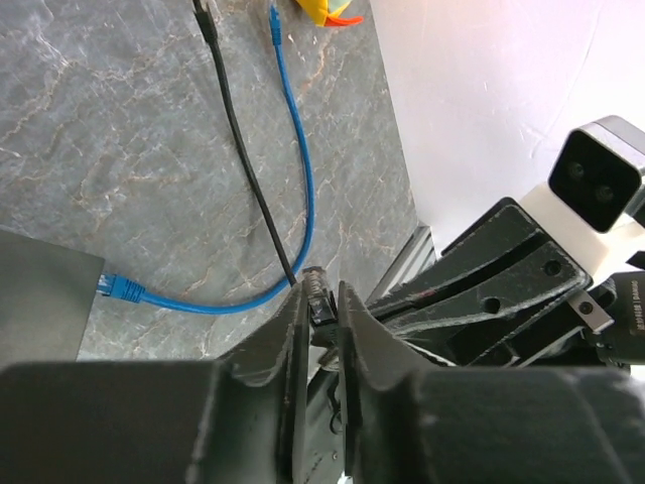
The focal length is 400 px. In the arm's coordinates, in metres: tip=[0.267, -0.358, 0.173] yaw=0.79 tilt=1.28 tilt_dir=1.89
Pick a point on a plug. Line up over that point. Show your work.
Plug: pixel (317, 298)
Going straight down, the gripper lands at: (319, 292)
Gap right in the image ~ -0.001 m
Gap up in the image ~ -0.003 m
Image right, in the arm's axes = (cos(yaw), sin(yaw)) = (cos(0.79), sin(0.79)) = (0.704, 0.710)
Image up, in the arm's axes = (-sin(yaw), cos(yaw)) = (-0.710, 0.704)
Move = gap right * image right + gap up * image up = -0.001 * (0.704, 0.710) + (-0.003) * (-0.710, 0.704) = (0.001, -0.003) m
New position = tip + move = (0.267, -0.358) + (0.001, -0.003) = (0.268, -0.361) m
Distance to move = sqrt(0.001**2 + (-0.003)**2) = 0.003 m
Lined up already (within 0.02 m)? 0.003 < 0.02, so yes
